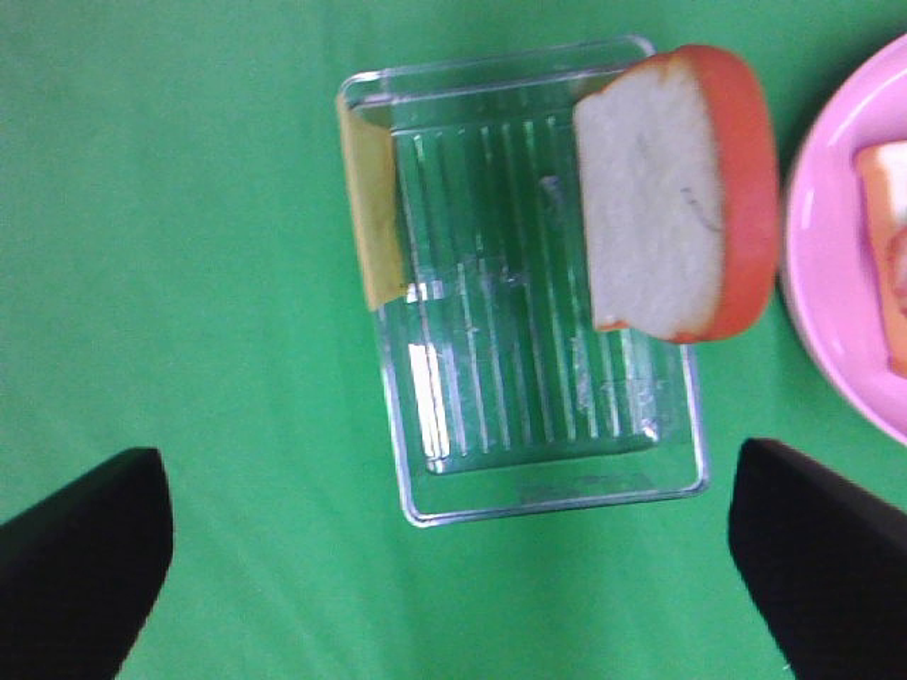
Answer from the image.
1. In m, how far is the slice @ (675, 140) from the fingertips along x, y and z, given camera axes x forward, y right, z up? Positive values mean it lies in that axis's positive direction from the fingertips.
(0.114, 0.075, 0.088)
